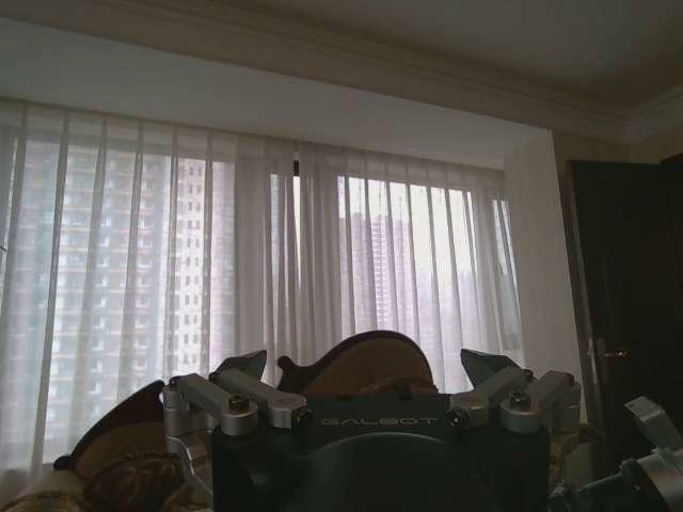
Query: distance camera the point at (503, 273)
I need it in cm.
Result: 334.9
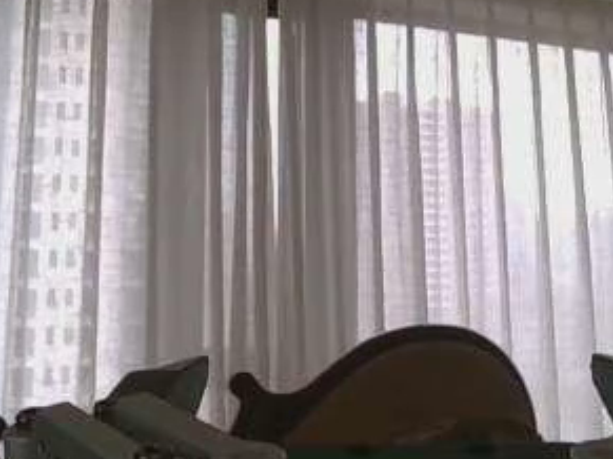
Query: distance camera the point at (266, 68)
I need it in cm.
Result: 276.8
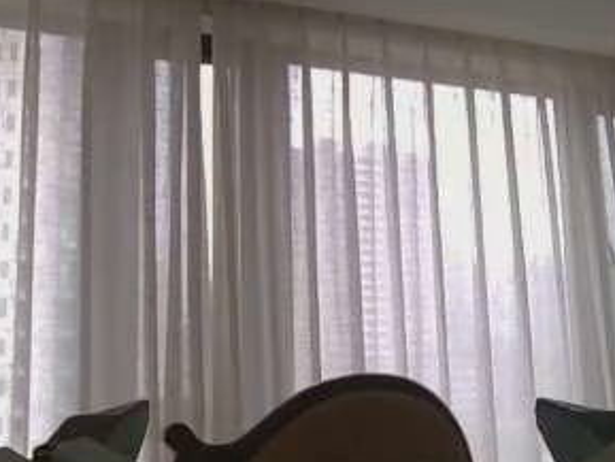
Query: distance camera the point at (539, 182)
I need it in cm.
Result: 327.4
